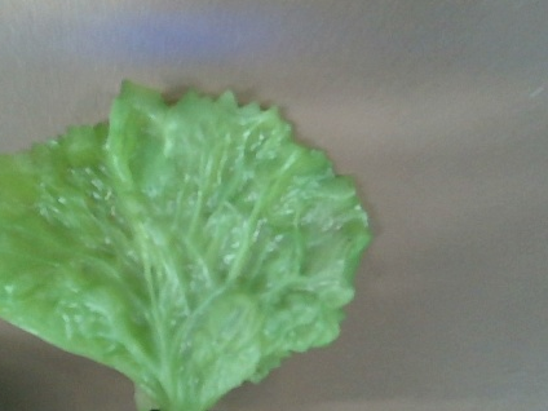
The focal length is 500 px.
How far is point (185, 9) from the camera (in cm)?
12.0
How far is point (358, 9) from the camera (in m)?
0.118
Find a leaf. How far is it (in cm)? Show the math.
Pixel: (160, 252)
Edge pixels: (58, 347), (277, 111)
Size in the image = sqrt((277 - 58)^2 + (347 - 111)^2) = 322 px
Physical size: about 9.0 cm
Distance = focal length * physical size / size in the image = 500 * 9.0 / 322 = 14.0 cm
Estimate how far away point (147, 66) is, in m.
0.127
